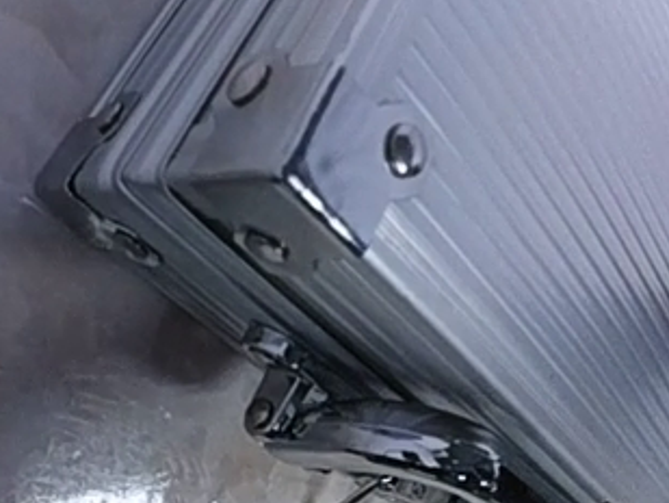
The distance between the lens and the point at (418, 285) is 3.7in.
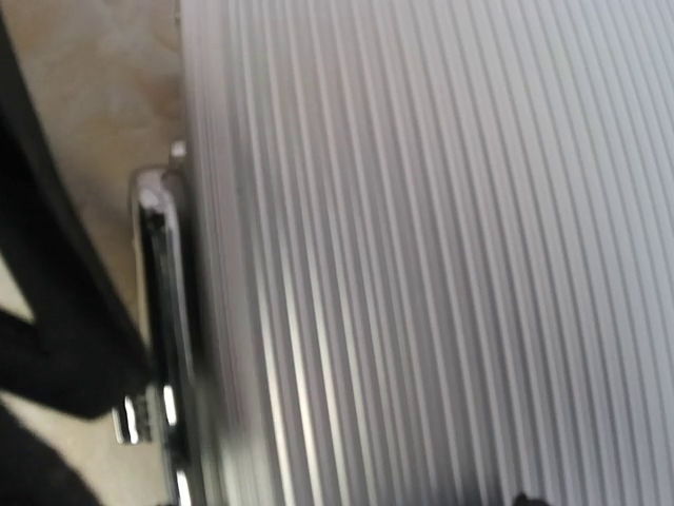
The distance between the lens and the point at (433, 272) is 3.8in.
